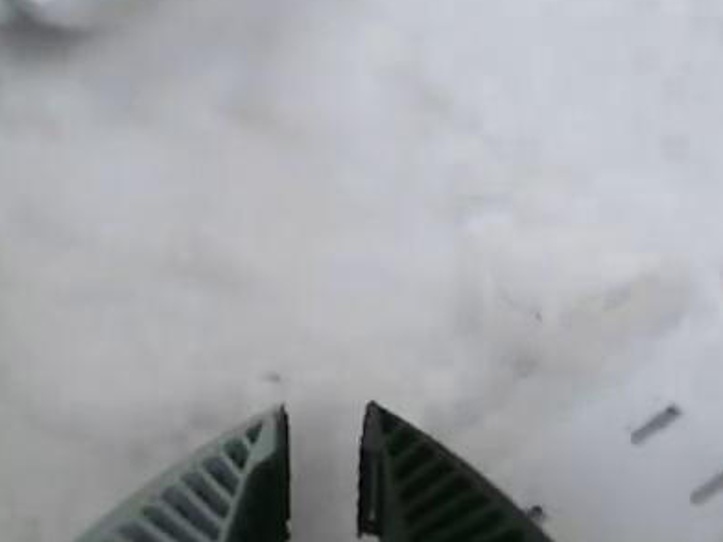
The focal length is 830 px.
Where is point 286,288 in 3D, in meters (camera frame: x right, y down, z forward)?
(-0.011, 0.003, 0.121)

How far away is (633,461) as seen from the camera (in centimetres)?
11.7

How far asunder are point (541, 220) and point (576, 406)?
0.086 feet

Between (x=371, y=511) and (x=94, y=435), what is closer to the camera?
(x=371, y=511)

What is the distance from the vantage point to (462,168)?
4.52 inches

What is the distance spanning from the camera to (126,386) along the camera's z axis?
12.6 cm

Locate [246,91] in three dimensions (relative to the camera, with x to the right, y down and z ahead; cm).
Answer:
(-1.6, -2.4, 11.3)

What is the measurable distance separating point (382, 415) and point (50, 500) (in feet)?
0.189

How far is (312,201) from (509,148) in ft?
0.092

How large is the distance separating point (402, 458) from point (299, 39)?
2.25 inches

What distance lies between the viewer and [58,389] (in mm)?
127

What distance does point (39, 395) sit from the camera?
127mm

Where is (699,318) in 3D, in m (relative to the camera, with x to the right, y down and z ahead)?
(0.045, 0.006, 0.112)

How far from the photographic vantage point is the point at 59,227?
4.71 inches

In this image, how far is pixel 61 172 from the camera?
0.384ft

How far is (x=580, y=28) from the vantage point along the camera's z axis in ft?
0.357

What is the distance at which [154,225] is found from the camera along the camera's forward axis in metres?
0.119

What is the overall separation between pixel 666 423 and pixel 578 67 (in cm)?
4.9

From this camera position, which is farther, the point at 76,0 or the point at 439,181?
the point at 439,181

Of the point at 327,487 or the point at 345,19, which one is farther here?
the point at 327,487
